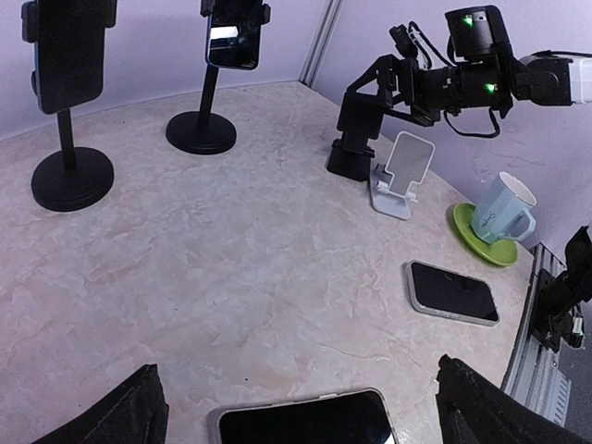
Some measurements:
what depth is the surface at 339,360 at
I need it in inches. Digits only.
11.4
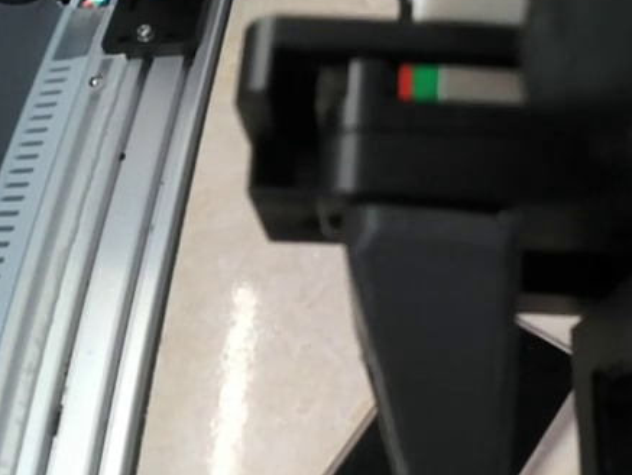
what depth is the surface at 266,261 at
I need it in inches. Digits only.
15.5
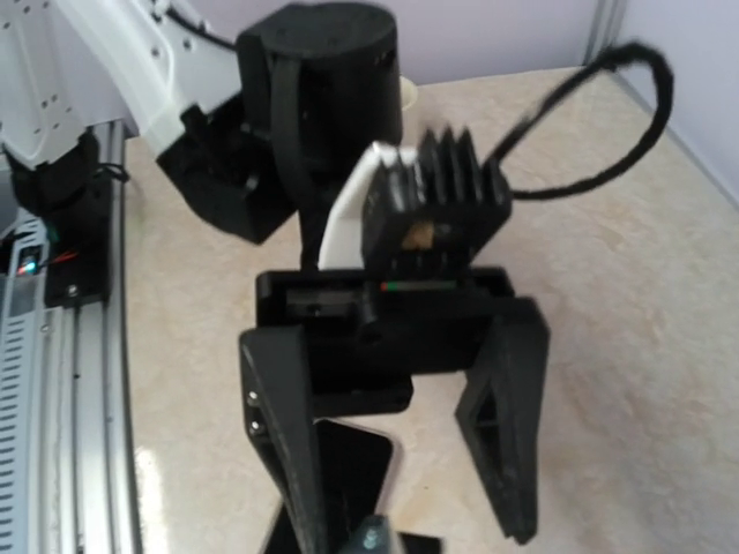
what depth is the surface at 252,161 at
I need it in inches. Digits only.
11.3
